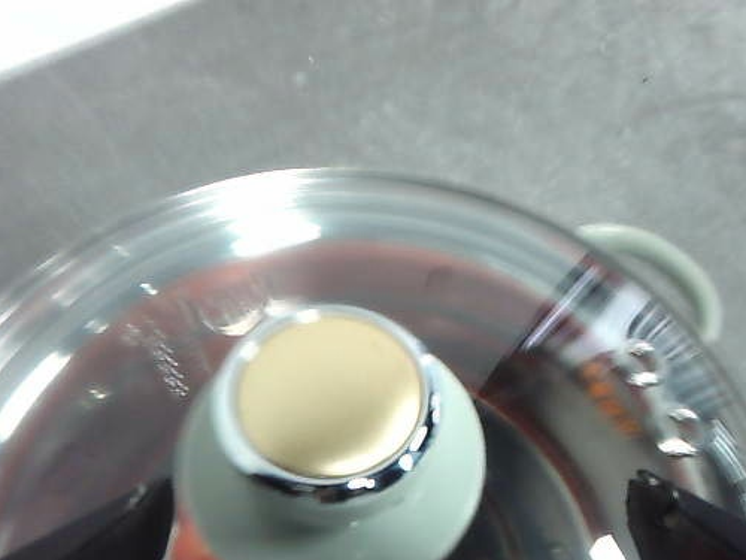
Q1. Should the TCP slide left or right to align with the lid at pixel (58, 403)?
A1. left

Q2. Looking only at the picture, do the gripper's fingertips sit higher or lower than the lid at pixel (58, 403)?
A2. lower

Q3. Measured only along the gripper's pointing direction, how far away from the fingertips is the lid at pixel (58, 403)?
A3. ~8.3 cm

